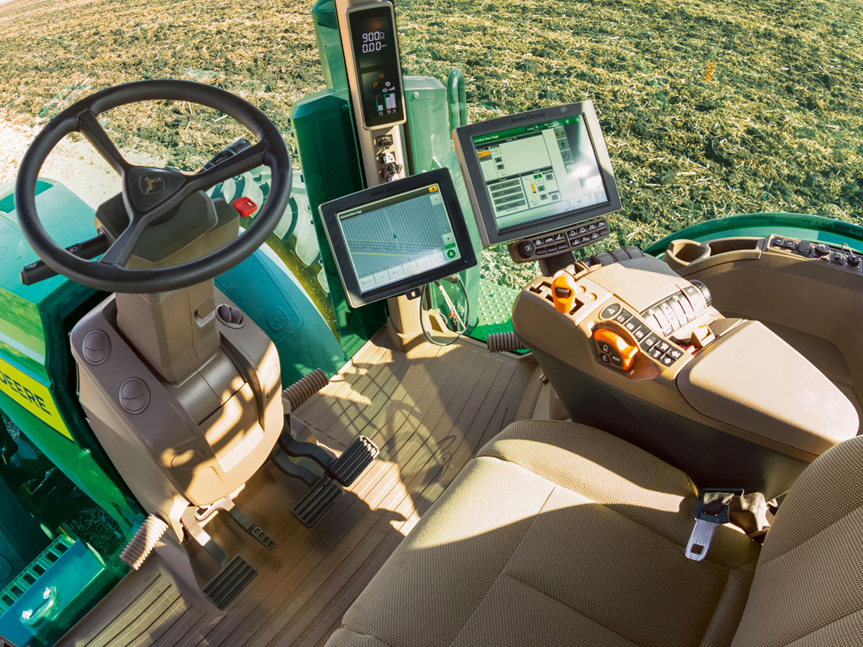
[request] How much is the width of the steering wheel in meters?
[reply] 0.367 metres
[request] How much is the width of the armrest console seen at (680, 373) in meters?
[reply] 0.282 metres
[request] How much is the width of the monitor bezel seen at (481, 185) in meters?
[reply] 0.280 metres
